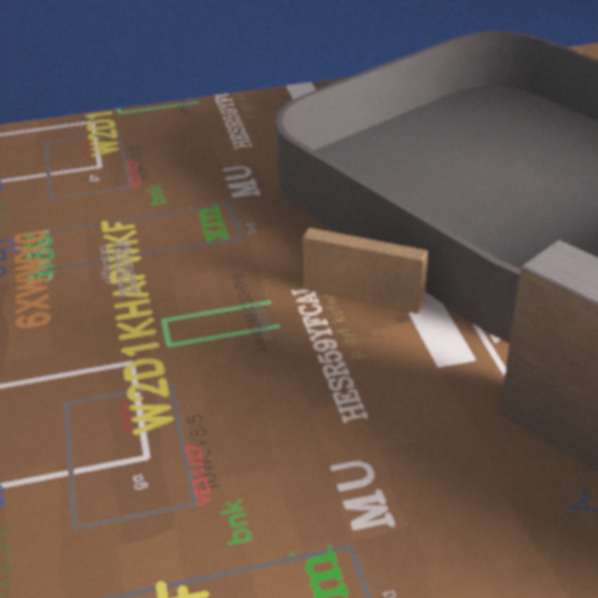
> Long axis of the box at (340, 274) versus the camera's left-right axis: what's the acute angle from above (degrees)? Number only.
22
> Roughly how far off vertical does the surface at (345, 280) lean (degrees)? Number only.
0
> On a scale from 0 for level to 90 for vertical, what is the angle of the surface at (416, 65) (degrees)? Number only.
89
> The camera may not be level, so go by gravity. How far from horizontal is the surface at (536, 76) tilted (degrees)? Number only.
90
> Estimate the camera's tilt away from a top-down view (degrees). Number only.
52
